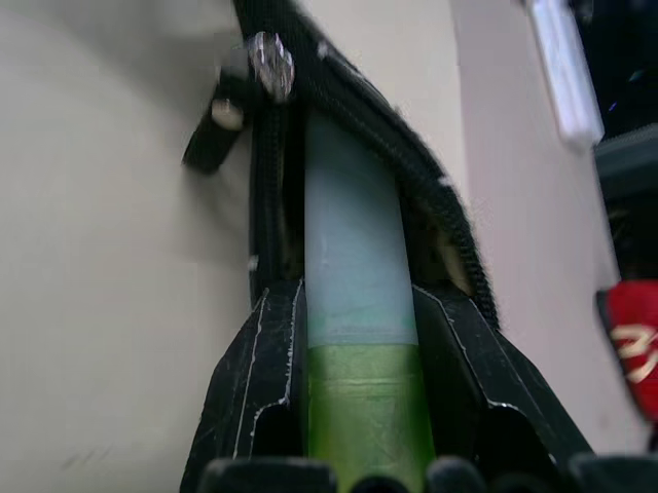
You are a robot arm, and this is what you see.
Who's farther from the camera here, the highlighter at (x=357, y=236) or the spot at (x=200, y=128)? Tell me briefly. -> That's the spot at (x=200, y=128).
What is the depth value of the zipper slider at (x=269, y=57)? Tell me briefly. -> Its depth is about 3.8 inches.
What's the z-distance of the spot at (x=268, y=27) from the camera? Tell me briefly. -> Somewhere near 4.0 inches.
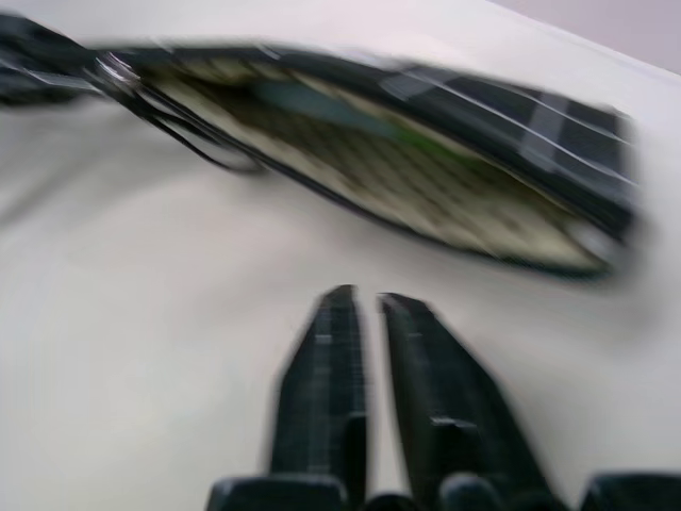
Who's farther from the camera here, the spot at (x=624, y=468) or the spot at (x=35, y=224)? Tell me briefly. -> That's the spot at (x=35, y=224).
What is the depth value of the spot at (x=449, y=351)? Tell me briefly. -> Its depth is about 2.8 inches.
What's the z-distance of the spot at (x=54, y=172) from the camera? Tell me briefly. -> Somewhere near 8.7 inches.
